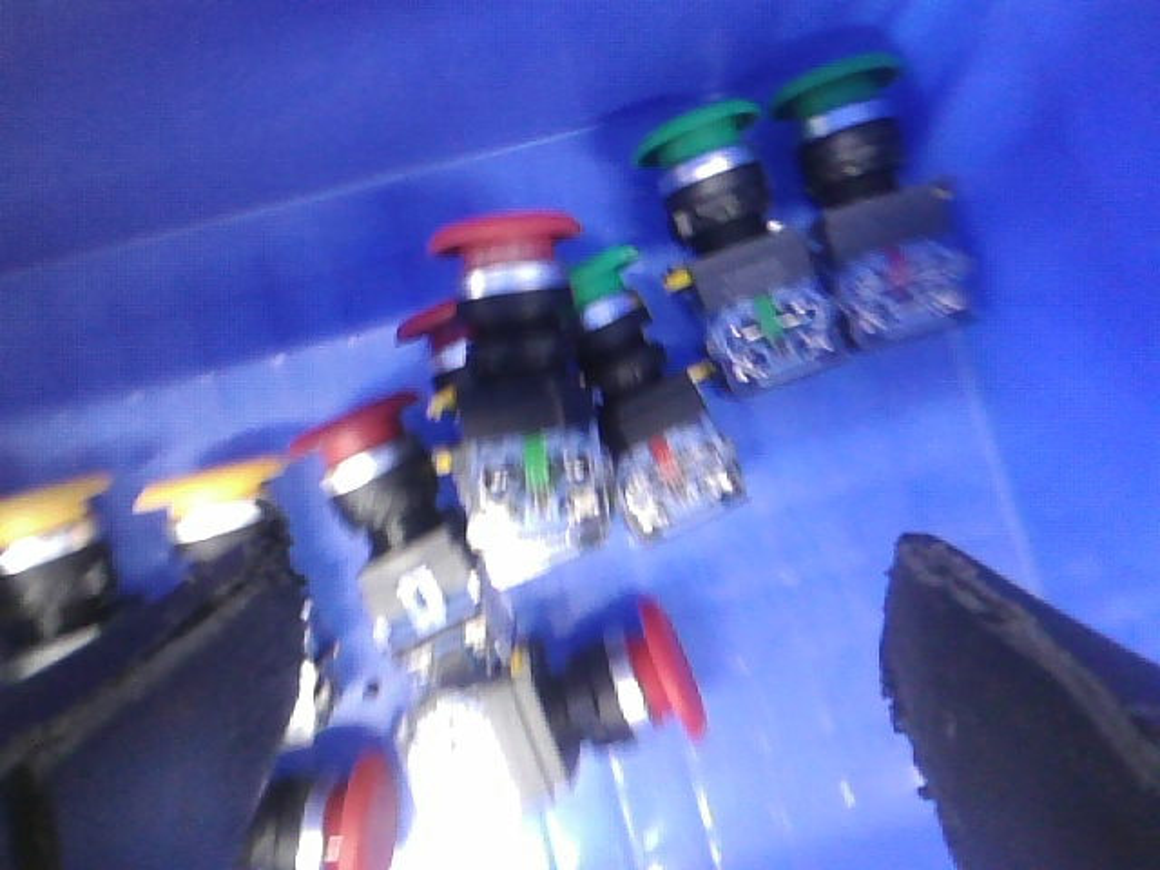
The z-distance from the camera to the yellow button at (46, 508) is 22cm.
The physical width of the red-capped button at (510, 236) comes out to 1cm.
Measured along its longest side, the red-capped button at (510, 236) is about 4cm.
